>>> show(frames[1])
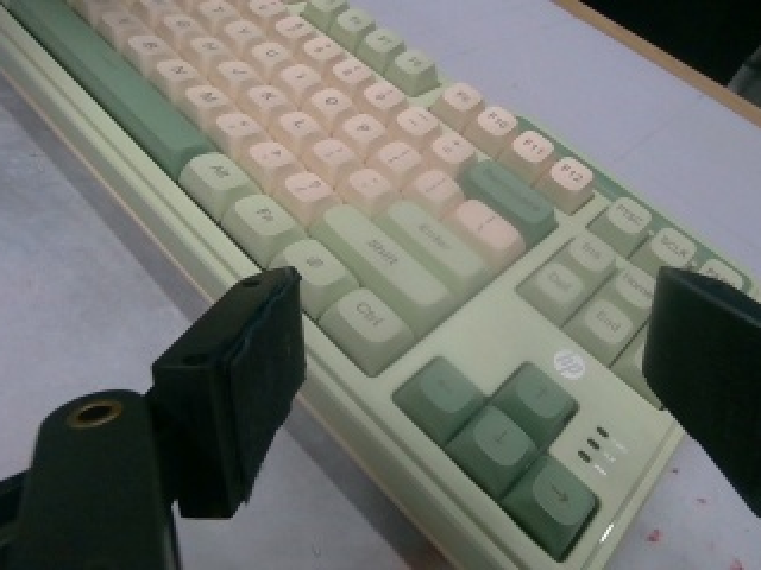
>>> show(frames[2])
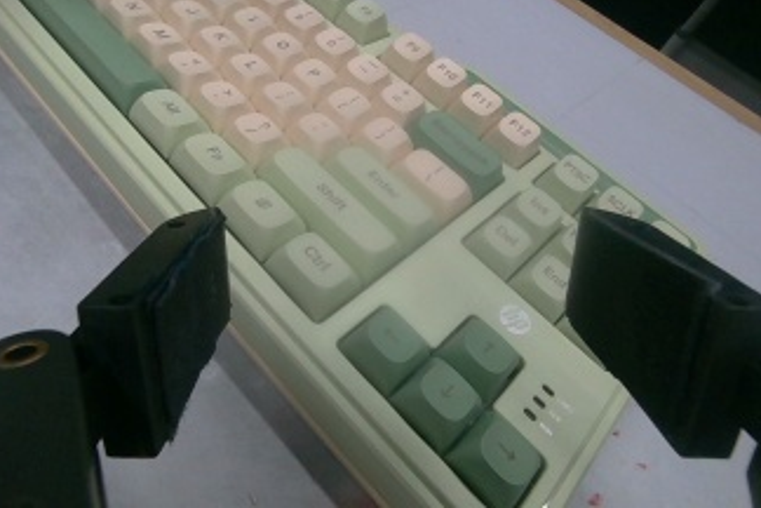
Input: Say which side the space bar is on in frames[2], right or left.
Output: left
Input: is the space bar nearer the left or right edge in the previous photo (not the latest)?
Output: left
